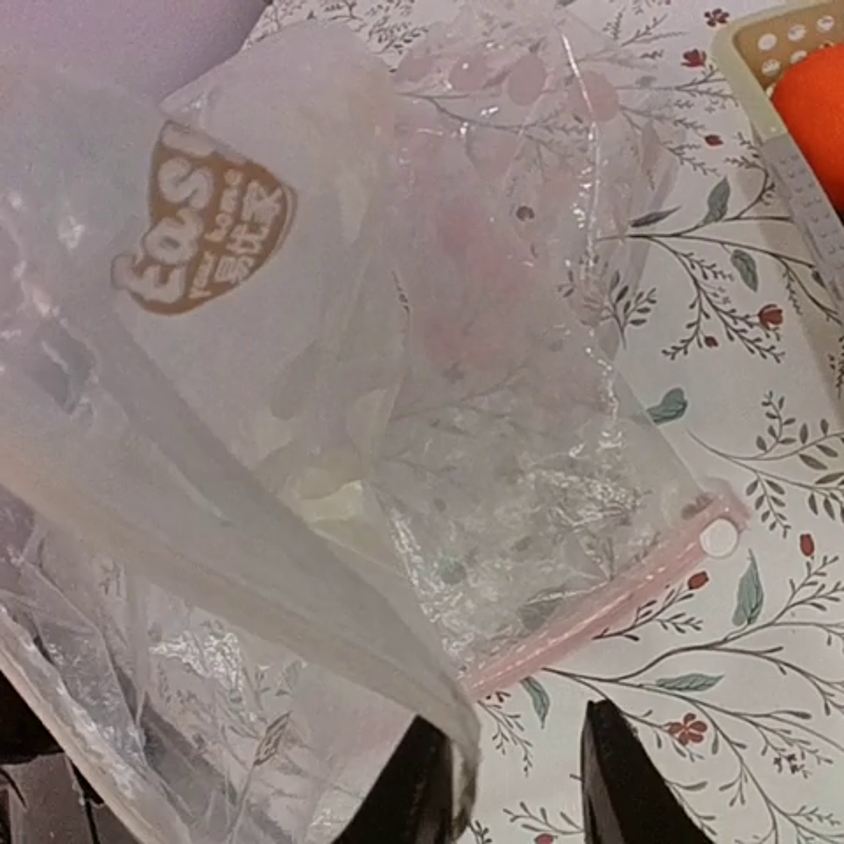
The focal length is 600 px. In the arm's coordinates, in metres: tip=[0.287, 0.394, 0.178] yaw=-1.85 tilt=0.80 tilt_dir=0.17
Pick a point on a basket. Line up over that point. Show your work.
Basket: at (755, 48)
Spot straight below the gripper: (674, 630)
Gap right in the image ~ 0.075 m
Gap up in the image ~ 0.229 m
Image right, in the arm's axes = (cos(yaw), sin(yaw)) = (cos(-1.85), sin(-1.85)) = (-0.276, -0.961)
Image up, in the arm's axes = (-sin(yaw), cos(yaw)) = (0.961, -0.276)
Move = gap right * image right + gap up * image up = 0.075 * (-0.276, -0.961) + 0.229 * (0.961, -0.276) = (0.199, -0.135) m
New position = tip + move = (0.287, 0.394) + (0.199, -0.135) = (0.486, 0.259) m
Distance to move = sqrt(0.199**2 + (-0.135)**2) = 0.240 m
Lined up to begin with (within 0.02 m)? 0.240 >= 0.02, so no
